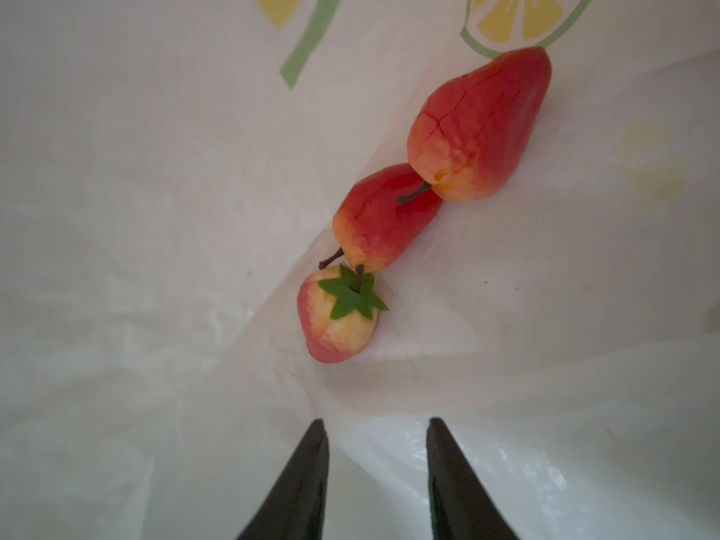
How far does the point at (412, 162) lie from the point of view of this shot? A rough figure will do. 14 cm
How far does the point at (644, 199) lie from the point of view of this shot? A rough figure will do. 12 cm
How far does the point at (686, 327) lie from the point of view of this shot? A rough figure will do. 11 cm
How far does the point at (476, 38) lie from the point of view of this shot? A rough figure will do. 18 cm
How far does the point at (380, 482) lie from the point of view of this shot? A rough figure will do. 18 cm
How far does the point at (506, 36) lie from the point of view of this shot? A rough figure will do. 17 cm
